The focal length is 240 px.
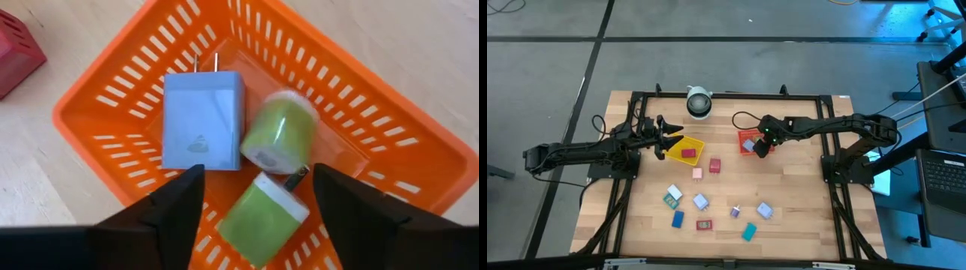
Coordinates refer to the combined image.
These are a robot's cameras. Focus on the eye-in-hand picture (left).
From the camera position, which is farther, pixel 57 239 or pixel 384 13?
pixel 384 13

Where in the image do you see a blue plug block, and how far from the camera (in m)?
(204, 121), 0.130 m

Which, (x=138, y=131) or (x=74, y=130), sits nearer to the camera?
(x=74, y=130)

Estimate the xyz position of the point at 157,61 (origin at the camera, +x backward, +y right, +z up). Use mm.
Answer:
(-137, -45, 40)

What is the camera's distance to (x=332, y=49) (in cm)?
10.0

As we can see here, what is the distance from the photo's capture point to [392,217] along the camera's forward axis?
0.197 feet

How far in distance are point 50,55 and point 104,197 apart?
0.394ft

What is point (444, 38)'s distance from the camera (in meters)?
0.145

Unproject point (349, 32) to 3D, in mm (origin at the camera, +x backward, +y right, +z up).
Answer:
(-155, 71, 65)

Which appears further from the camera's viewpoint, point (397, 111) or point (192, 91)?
point (192, 91)

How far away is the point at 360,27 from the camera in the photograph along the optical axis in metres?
0.154

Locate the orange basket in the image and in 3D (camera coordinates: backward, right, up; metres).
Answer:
(389, 160), at (-0.130, 0.081, -0.015)

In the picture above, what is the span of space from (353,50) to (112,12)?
0.577 feet

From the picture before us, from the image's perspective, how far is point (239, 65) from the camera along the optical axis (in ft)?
0.534

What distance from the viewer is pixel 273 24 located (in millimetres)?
115

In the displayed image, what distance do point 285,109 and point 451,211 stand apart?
4.50 inches

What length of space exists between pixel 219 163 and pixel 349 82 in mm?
74

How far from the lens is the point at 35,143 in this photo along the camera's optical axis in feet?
0.604

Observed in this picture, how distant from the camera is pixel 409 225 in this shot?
0.056 m
